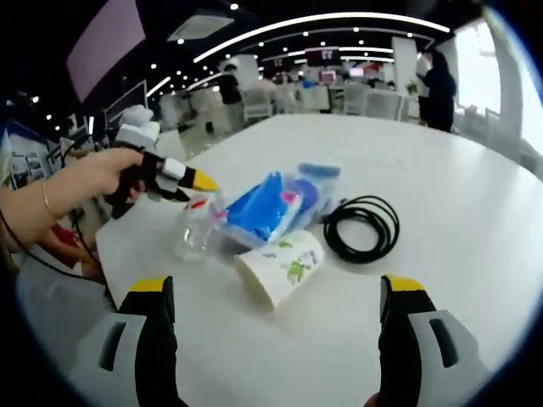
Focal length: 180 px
Please compute the straight-line distance between the paper cup seen at (280, 267) and the spot at pixel (280, 93). (in inches) Tell me briefly. It comes to 127.9 inches.
How far from the spot at pixel (212, 237) is the spot at pixel (275, 161) (inches)? Tell me briefly. The distance is about 11.0 inches.
Say how far the spot at pixel (349, 149) is from the spot at pixel (264, 321). (in inches) Tell me briefly. I'd say 18.7 inches.
Quick one: the paper cup seen at (280, 267) nearer the lens than the spot at pixel (280, 93)? True or false? true
